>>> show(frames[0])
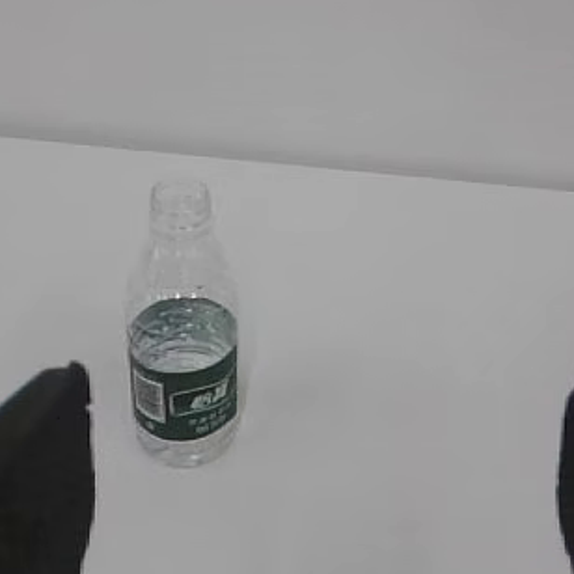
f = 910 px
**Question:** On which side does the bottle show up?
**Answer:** left

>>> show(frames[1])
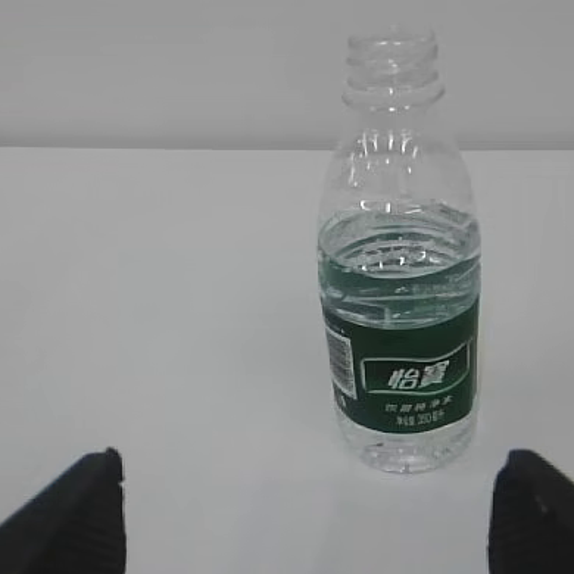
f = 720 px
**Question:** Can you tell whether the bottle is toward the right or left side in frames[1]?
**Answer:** right

